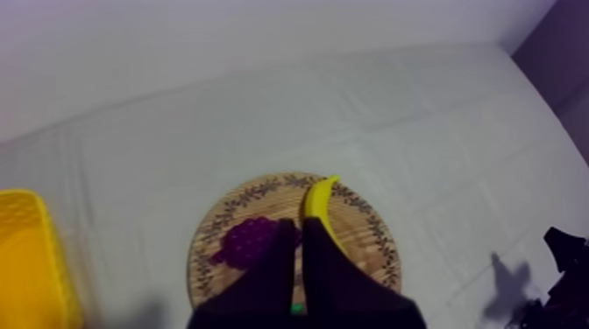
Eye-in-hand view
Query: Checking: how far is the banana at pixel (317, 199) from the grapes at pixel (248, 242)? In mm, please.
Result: approx. 133 millimetres
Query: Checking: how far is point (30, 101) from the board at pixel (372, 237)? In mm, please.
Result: approx. 652 millimetres
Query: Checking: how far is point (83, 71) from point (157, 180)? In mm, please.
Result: approx. 235 millimetres
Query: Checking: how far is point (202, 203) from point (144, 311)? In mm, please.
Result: approx. 197 millimetres
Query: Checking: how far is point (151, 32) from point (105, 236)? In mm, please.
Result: approx. 340 millimetres
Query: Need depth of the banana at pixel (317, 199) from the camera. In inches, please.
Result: approx. 20.7 inches
